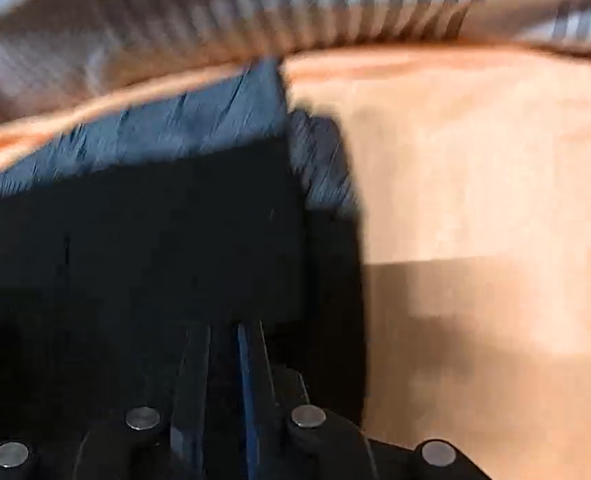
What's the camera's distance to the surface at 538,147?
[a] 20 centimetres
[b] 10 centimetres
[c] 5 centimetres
a

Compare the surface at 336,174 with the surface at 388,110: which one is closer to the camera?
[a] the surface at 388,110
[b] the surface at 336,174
b

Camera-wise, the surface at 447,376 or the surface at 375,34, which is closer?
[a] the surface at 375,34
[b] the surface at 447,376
b

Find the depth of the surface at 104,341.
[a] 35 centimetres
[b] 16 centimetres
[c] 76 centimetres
b

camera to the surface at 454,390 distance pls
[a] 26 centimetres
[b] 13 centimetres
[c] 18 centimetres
c

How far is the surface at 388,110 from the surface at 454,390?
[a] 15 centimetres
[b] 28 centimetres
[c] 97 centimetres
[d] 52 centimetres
a

